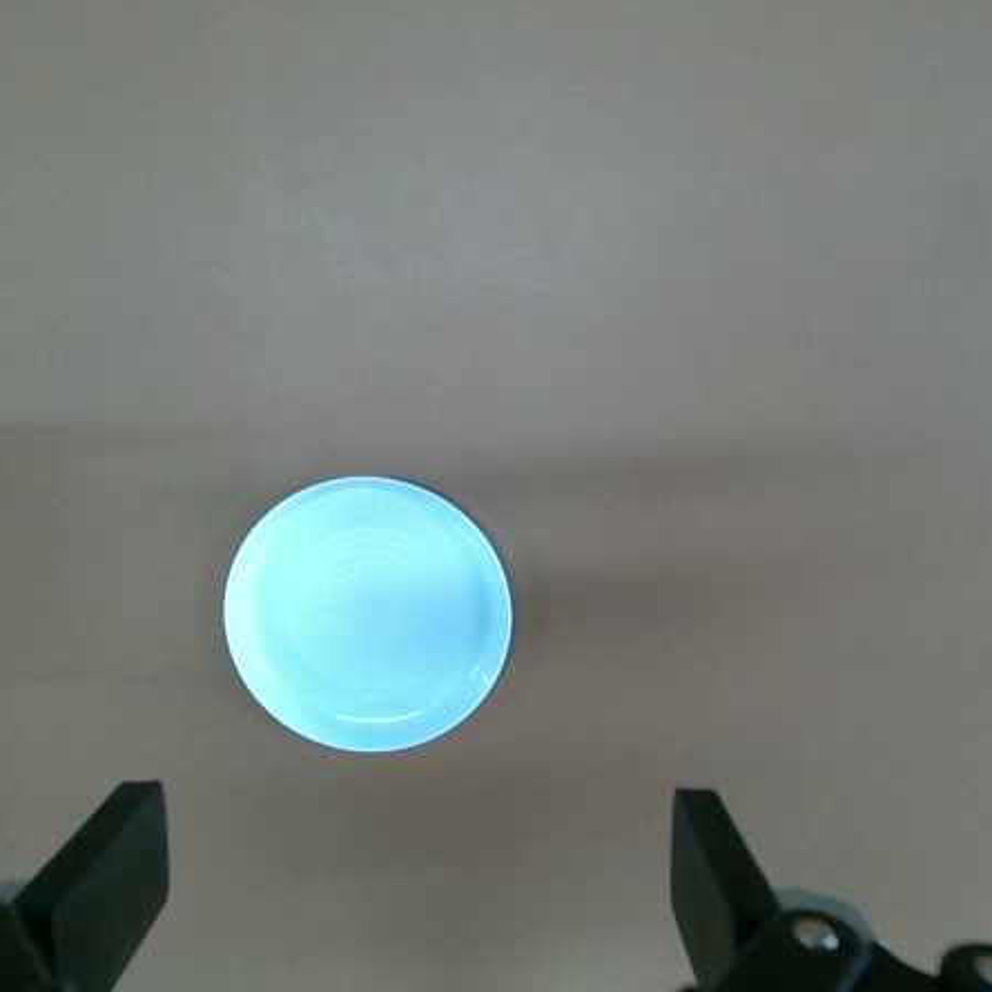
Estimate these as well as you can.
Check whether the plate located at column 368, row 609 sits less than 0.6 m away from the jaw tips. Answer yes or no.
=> Yes.
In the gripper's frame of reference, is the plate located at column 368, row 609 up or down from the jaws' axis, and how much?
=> Down by 0.063 m.
